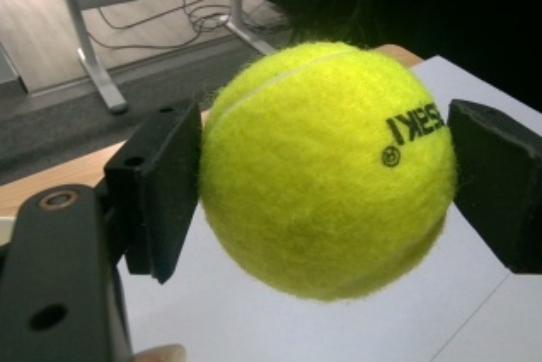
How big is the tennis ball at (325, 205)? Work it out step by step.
True span ≈ 6.7 cm
Edges: (320, 299), (336, 44)
Apparent span = √((336 - 320)² + (299 - 44)²) = 256 px
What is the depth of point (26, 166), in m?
1.220
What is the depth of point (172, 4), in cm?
220.8
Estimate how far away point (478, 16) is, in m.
1.282
